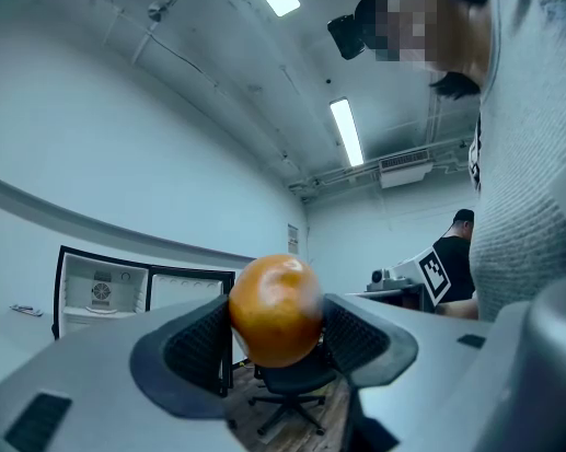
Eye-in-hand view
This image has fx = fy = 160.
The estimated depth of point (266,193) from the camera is 273 centimetres.
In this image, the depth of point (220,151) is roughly 195 centimetres.
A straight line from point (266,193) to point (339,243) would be 191 centimetres long.
